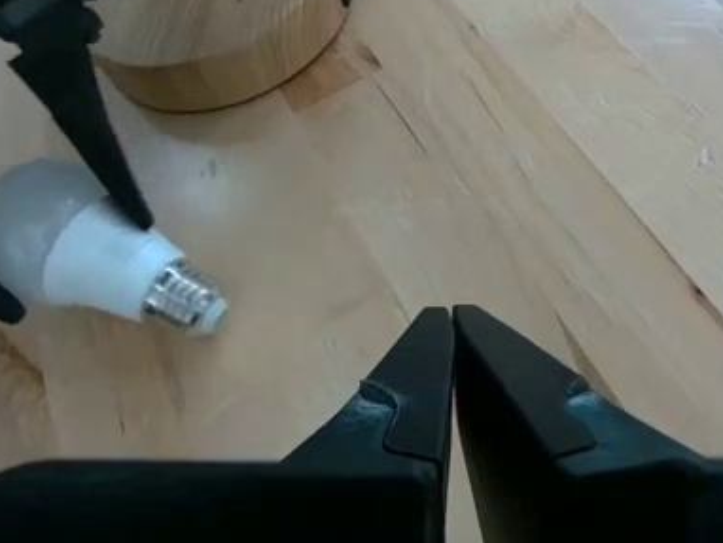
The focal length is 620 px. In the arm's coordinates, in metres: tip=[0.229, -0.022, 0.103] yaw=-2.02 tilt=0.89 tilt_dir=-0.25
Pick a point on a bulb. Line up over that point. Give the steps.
Bulb: at (65, 252)
Going straight down, the gripper lands at: (522, 438)
Offset right in the picture ≈ -0.153 m
Offset up in the picture ≈ 0.061 m
Picture right, in the arm's axes = (cos(yaw), sin(yaw)) = (cos(-2.02), sin(-2.02)) = (-0.434, -0.901)
Picture up, in the arm's axes = (-sin(yaw), cos(yaw)) = (0.901, -0.434)
Move = offset right × picture right + offset up × picture up = -0.153 × (-0.434, -0.901) + 0.061 × (0.901, -0.434) = (0.121, 0.111) m
Target = tip + move = (0.229, -0.022) + (0.121, 0.111) = (0.350, 0.089) m
Length of the move = √(0.121² + 0.111²) = 0.164 m
Already lined up (within 0.02 m)? 0.164 ≥ 0.02, so no
